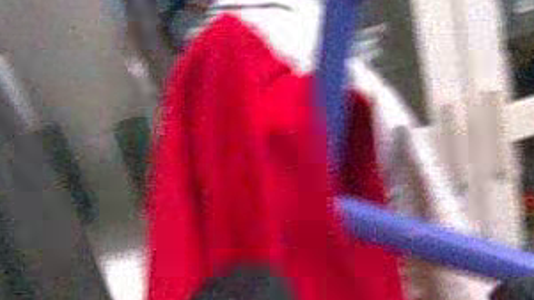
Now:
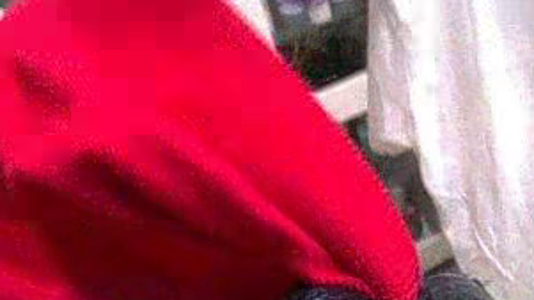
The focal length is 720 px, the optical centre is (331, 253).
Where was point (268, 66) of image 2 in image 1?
moved
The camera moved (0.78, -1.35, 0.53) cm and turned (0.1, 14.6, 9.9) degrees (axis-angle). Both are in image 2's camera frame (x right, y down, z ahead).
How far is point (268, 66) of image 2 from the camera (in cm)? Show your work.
Same point in image 1: it moved, so can't triangulate
Depth by eye ≈ 9.5 cm
